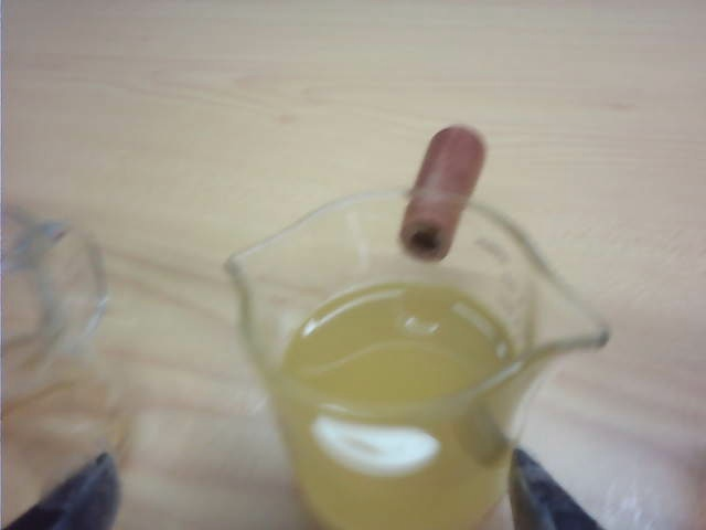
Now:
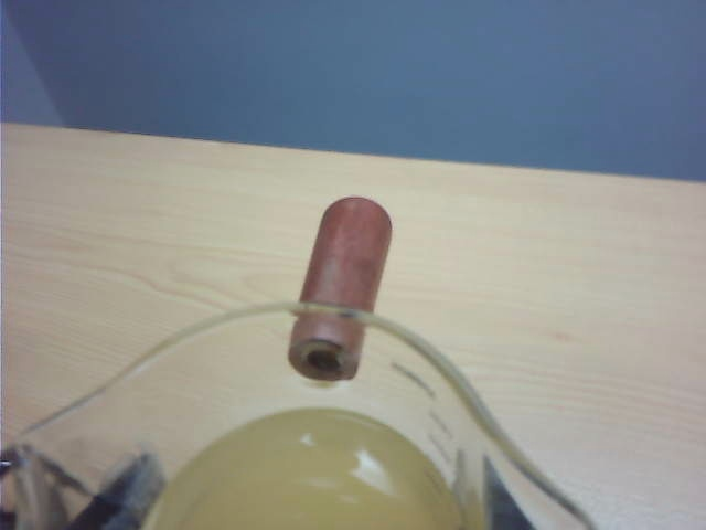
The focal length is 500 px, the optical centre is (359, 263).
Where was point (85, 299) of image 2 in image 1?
[58, 105]
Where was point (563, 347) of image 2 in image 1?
[620, 114]
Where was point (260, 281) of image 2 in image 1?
[256, 82]
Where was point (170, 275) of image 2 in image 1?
[154, 82]
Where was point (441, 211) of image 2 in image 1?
[469, 18]
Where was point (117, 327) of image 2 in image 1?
[91, 124]
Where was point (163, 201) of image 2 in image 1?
[151, 29]
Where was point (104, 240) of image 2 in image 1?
[84, 61]
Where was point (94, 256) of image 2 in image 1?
[71, 73]
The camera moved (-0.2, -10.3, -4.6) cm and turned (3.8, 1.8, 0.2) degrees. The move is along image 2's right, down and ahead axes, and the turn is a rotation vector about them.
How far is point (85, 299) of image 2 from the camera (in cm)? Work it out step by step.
In image 1: (58, 105)
Lens distortion: small
Corrected for the turn = (58, 105) rotated by (-3.8, -1.8, -0.2) degrees = (42, 139)
Parallax in y = 139 - 299 = -160 px
Pixels from centre = 139 - 263 = -124 px
Depth = (focal length * move down - pixels from centre * move ahead) / parallax = (500 * (-10.3) - (-124) * (-4.6)) / (-160) = (-5150 - 570.4) / (-160) = -5720.4 / (-160) = 35.8 cm
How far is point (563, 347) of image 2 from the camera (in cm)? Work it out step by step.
In image 1: (620, 114)
Lens distortion: small
Corrected for the turn = (620, 114) rotated by (-3.8, -1.8, -0.2) degrees = (596, 151)
Parallax in y = 151 - 347 = -196 px
Pixels from centre = 151 - 263 = -112 px
Depth = (focal length * move down - pixels from centre * move ahead) / parallax = (500 * (-10.3) - (-112) * (-4.6)) / (-196) = (-5150 - 515.2) / (-196) = -5665.2 / (-196) = 28.9 cm
